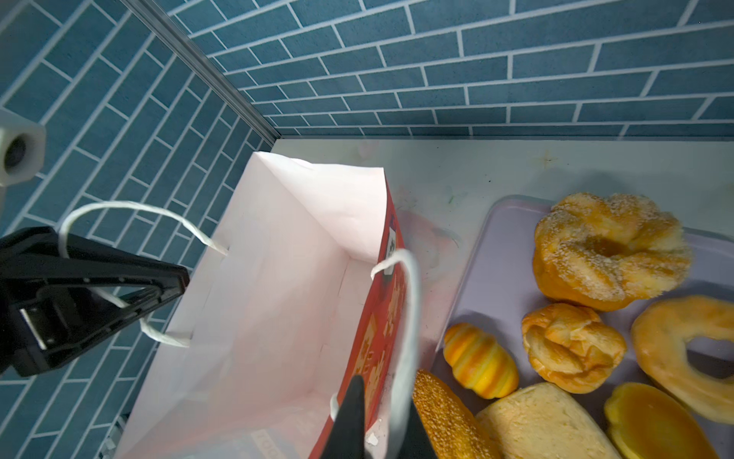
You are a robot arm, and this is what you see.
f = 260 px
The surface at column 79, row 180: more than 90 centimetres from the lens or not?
Nope
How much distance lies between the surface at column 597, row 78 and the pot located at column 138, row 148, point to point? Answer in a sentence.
This image doesn't seem to have a pot in it.
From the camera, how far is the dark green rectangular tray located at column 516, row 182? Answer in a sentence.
I'd need a view that shows the dark green rectangular tray, and this one doesn't.
